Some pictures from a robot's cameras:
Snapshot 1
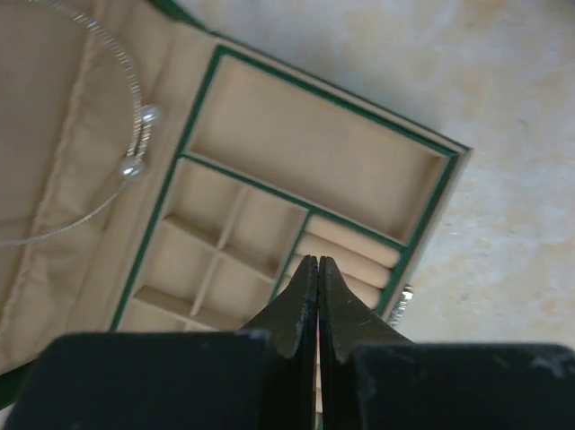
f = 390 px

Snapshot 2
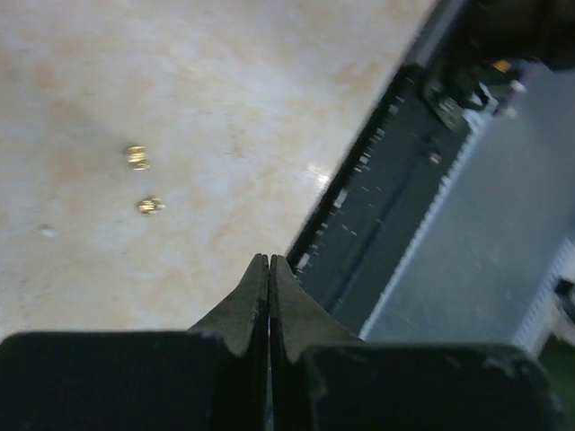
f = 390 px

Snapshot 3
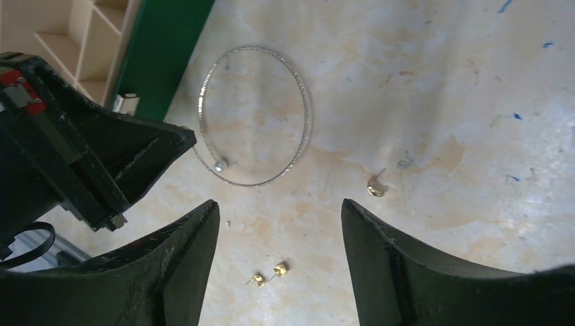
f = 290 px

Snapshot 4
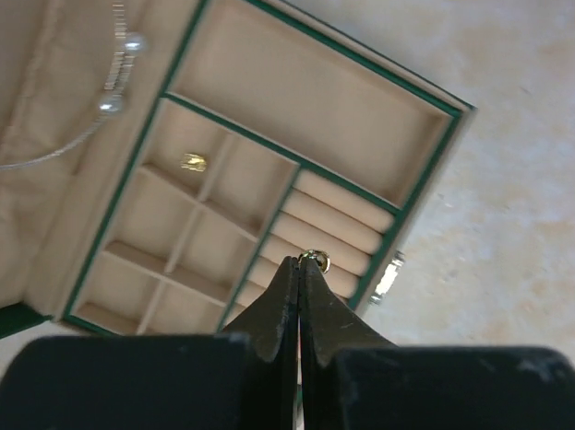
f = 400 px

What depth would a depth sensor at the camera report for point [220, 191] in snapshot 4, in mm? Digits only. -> 246
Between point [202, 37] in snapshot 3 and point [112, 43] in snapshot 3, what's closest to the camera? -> point [202, 37] in snapshot 3
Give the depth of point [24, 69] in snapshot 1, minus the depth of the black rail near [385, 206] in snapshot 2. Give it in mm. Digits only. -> -197
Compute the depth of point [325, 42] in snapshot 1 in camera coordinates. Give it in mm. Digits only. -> 279
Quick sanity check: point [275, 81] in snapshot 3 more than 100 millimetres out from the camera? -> Yes.
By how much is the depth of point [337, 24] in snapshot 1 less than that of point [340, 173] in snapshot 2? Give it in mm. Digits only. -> 59
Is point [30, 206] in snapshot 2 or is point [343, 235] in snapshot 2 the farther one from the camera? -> point [343, 235] in snapshot 2
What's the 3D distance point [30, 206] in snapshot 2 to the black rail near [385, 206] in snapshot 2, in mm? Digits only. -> 288
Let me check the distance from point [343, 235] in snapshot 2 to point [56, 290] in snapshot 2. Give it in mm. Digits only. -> 229
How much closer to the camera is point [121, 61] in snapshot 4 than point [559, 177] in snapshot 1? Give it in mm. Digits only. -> 80
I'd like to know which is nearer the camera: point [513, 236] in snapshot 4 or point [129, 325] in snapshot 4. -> point [129, 325] in snapshot 4
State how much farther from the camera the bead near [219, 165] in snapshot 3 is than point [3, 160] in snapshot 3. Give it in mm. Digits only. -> 132
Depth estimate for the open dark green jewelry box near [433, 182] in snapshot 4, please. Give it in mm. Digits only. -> 230
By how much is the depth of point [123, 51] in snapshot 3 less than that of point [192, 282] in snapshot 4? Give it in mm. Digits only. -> 41
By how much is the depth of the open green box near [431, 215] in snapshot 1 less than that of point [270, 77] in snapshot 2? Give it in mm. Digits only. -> 39
